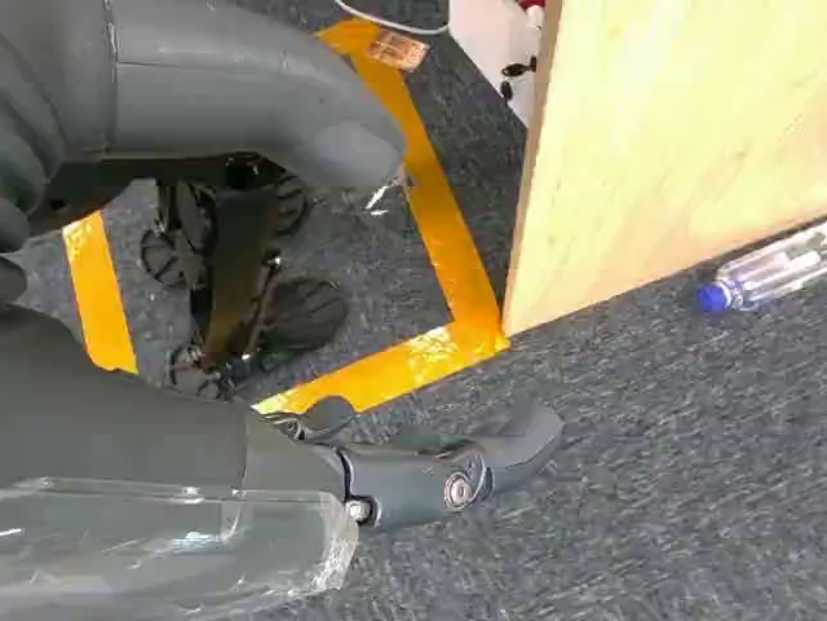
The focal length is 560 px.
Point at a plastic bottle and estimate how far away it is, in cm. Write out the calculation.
Position in the image: (803, 259)
Opposite edges: (787, 238), (806, 284)
Span in pixels = sqrt((806 - 787)^2 + (284 - 238)^2) = 50 px
Real span: about 6.2 cm
Depth = focal length * real span / span in pixels = 560 * 6.2 / 50 = 69.4 cm
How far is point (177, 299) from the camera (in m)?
0.80
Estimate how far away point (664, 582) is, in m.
0.62
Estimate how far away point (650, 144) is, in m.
0.39
